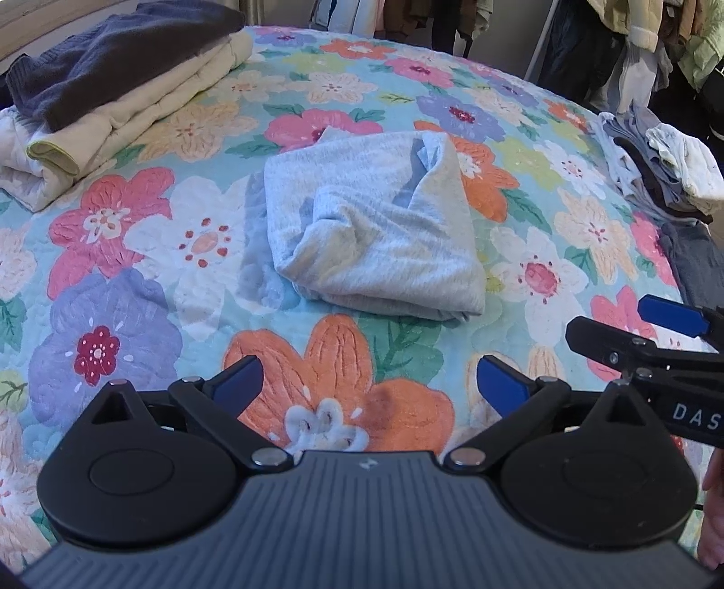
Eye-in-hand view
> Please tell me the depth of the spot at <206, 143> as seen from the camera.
Approx. 0.358 metres.
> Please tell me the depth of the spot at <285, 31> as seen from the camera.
Approx. 0.735 metres.
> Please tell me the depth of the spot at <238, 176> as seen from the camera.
Approx. 0.327 metres.
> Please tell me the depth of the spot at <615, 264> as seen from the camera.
Approx. 0.363 metres.
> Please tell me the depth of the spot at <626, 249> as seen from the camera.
Approx. 0.395 metres.
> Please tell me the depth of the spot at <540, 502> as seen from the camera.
Approx. 0.044 metres.
